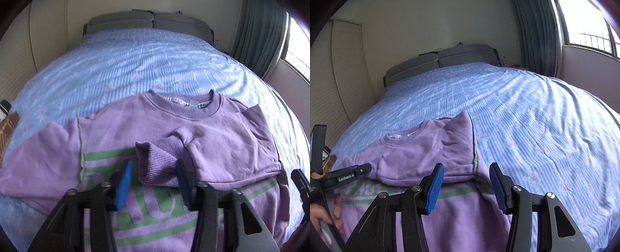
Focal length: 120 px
<question>Guess how far the blue bed located at <135, 64> is from the lens.</question>
<answer>The camera is 0.318 m from the blue bed located at <135, 64>.</answer>
<question>What's the additional depth of point <217, 111> compared with the purple sweatshirt located at <222, 139>?</question>
<answer>The gap is 0.043 m.</answer>
<question>Which one is more in the foreground, point <80, 167> or point <242, 56>?</question>
<answer>Point <80, 167>, by the look of it.</answer>
<question>distance camera point <70, 175></question>
<answer>0.119 m from the camera.</answer>
<question>How far from the camera would you say point <163, 49> is?</question>
<answer>The depth is 0.483 m.</answer>
<question>Out of point <200, 66> and point <243, 131>, which is closer in?</question>
<answer>point <243, 131></answer>
<question>need distance the purple sweatshirt located at <222, 139> to the blue bed located at <135, 64></question>
<answer>They're about 0.313 m apart.</answer>
